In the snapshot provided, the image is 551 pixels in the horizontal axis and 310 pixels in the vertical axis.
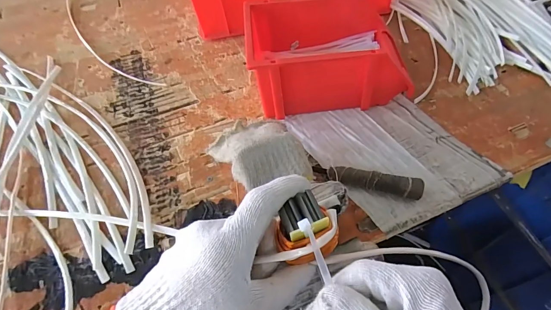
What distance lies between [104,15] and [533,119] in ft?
2.80

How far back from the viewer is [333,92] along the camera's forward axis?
51.2 cm

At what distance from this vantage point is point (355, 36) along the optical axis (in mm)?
586

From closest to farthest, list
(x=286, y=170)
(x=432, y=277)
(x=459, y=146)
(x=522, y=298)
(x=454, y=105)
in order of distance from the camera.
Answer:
1. (x=432, y=277)
2. (x=286, y=170)
3. (x=459, y=146)
4. (x=454, y=105)
5. (x=522, y=298)

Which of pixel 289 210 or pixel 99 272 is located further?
pixel 99 272

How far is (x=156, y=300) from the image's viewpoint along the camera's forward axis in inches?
8.84

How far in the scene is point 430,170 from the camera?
1.497 feet

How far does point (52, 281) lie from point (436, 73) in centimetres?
65.6

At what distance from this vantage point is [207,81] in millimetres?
612

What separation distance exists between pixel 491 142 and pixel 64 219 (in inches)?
24.80

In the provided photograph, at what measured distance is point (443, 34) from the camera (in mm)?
613

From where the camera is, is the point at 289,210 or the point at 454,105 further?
the point at 454,105

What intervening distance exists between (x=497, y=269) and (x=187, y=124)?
882 mm

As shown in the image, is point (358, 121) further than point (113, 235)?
Yes

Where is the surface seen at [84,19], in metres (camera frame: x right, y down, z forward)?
(-0.387, -0.276, 0.747)

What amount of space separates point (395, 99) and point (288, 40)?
0.705ft

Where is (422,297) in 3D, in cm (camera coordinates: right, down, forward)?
(9.4, 9.1, 19.4)

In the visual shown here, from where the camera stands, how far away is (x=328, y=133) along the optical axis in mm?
515

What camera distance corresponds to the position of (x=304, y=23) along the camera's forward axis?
575 millimetres

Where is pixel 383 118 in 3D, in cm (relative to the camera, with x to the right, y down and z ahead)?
(17.9, -6.0, 52.5)

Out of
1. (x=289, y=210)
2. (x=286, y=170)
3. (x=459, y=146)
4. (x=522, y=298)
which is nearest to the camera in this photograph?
(x=289, y=210)

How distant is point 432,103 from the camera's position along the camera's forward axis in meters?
0.54

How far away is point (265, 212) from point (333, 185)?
0.11m
